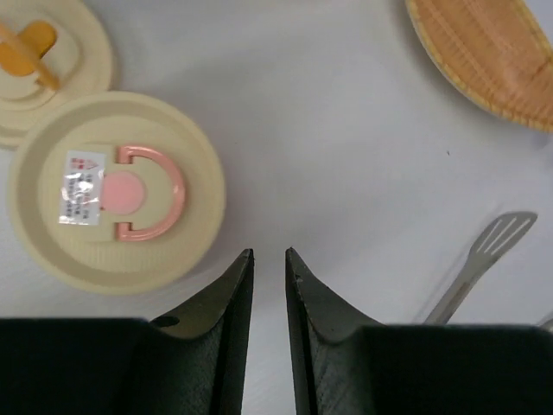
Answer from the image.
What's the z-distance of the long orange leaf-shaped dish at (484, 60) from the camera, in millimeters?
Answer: I'd say 301 mm.
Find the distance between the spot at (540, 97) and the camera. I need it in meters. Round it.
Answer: I'd estimate 0.30 m.
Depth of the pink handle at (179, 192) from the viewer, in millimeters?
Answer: Estimated at 192 mm.
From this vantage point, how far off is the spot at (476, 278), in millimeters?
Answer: 310 mm or so.
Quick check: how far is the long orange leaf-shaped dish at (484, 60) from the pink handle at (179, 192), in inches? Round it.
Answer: Roughly 12 in in a straight line.
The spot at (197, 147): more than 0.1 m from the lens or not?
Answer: Yes
